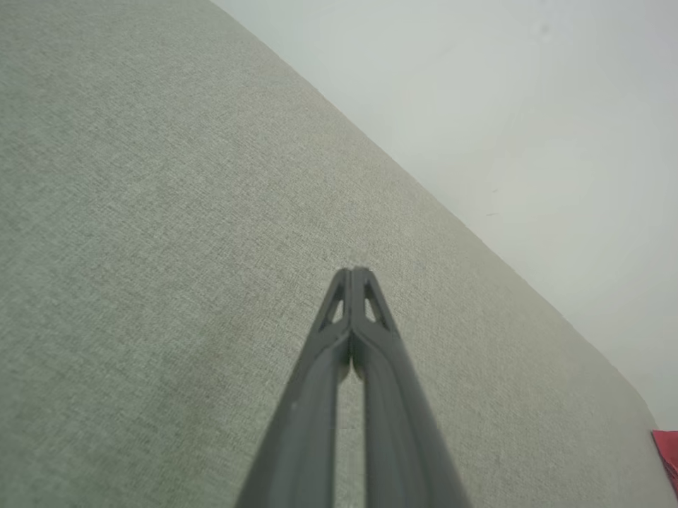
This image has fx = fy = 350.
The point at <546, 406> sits 29.5cm from the camera.
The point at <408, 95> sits 56.1cm from the camera.
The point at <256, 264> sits 19.0cm from the camera.
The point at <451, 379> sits 23.3cm from the camera.
